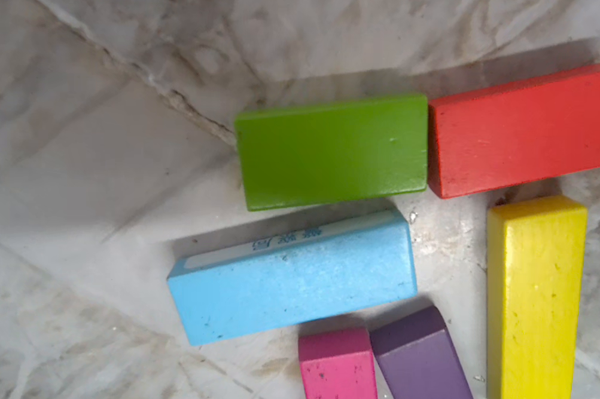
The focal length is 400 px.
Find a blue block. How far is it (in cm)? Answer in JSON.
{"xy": [341, 267], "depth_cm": 14.2}
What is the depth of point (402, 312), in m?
0.166
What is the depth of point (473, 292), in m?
0.166
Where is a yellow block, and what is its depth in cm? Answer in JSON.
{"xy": [537, 232], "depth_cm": 14.2}
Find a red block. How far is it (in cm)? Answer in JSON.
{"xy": [541, 128], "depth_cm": 12.8}
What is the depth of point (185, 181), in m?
0.143
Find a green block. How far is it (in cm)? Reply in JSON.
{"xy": [349, 150], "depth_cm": 12.8}
